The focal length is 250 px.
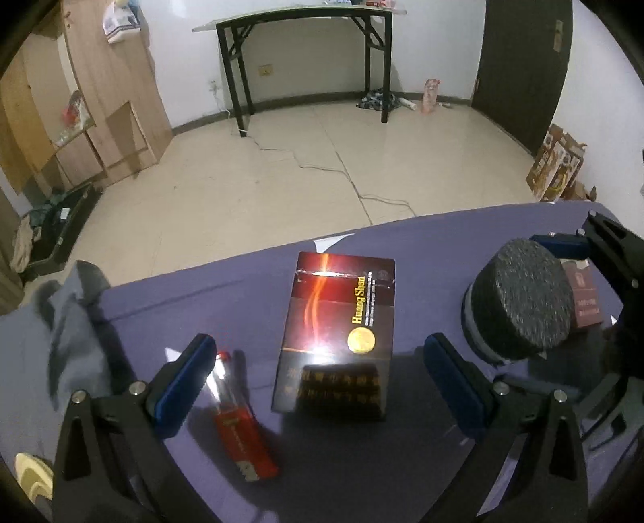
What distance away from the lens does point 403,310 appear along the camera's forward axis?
13.7cm

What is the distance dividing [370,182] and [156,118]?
1366 mm

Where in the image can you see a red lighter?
[238,426]

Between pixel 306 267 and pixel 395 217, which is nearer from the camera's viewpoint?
pixel 306 267

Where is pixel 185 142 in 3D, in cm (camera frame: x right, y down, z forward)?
(-83.7, -77.7, 124.9)

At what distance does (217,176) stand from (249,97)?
2.489 ft

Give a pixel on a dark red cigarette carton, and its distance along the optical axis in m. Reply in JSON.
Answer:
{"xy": [336, 334], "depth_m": 0.124}

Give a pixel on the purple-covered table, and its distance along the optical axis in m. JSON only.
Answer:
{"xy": [160, 305], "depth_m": 0.140}

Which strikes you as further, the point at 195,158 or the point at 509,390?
the point at 195,158

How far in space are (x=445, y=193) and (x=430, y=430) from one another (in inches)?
37.75

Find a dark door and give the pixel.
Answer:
(523, 60)

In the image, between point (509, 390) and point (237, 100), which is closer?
point (509, 390)

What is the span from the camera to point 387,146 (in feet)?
3.46

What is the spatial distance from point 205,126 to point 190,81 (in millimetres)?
358

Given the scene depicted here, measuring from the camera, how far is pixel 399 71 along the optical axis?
1304 mm

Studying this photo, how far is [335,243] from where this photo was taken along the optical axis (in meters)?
0.16

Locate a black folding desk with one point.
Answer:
[305,13]

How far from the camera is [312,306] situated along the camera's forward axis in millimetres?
132

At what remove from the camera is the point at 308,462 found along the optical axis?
9.7 cm

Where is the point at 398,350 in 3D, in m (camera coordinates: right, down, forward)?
(0.042, 0.045, 0.126)

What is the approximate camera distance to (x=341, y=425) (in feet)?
0.35

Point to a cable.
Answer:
(343,171)

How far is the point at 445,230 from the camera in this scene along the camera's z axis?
0.17 meters
